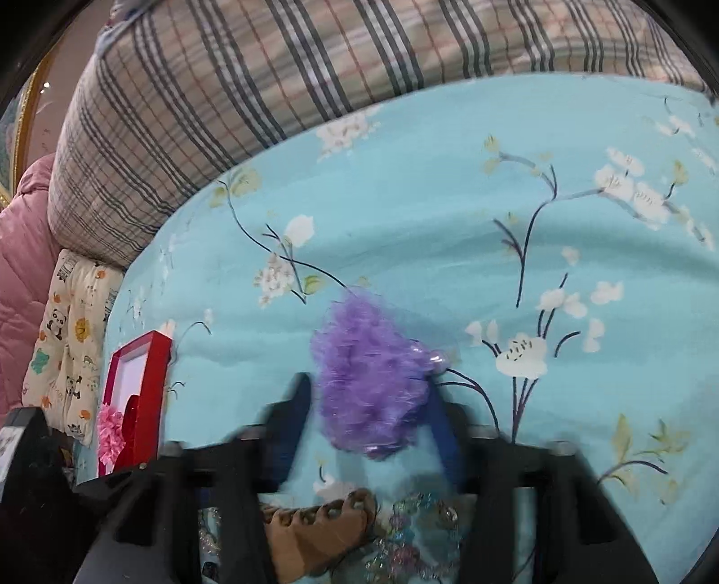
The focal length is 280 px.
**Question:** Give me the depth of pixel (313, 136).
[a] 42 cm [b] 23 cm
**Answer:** b

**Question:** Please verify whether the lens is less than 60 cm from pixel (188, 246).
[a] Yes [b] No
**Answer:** a

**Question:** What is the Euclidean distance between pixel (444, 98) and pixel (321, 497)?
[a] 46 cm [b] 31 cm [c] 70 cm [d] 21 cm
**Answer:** b

